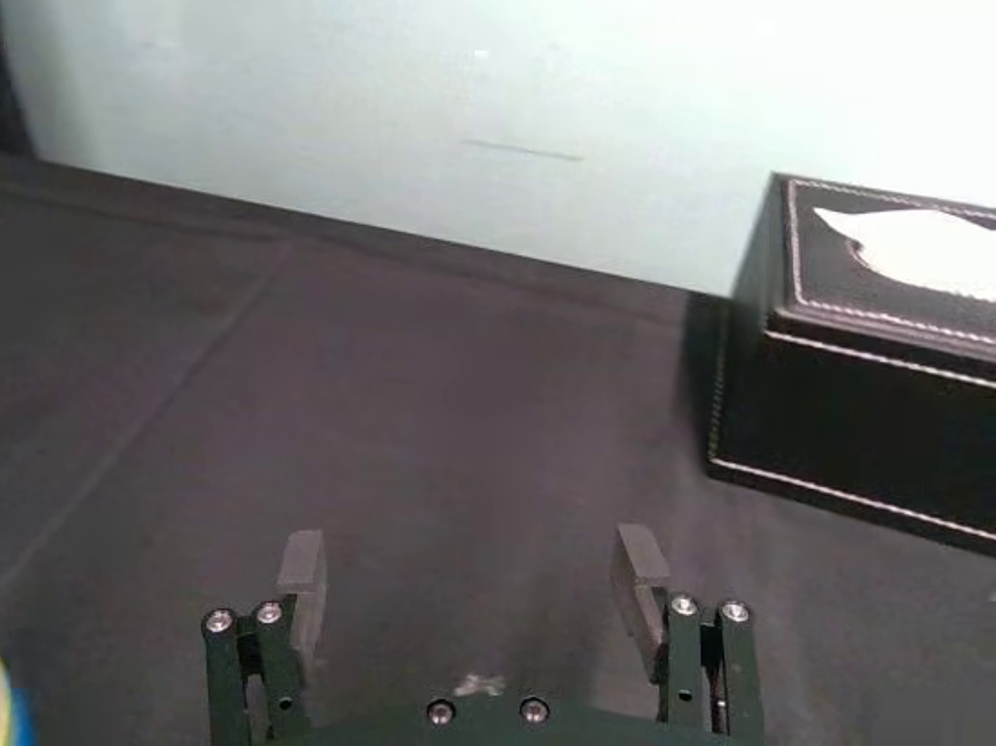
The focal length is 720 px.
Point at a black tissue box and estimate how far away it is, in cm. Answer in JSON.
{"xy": [853, 402], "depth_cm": 27.5}
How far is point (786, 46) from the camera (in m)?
0.57
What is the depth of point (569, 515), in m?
0.31
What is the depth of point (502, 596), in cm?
27.5
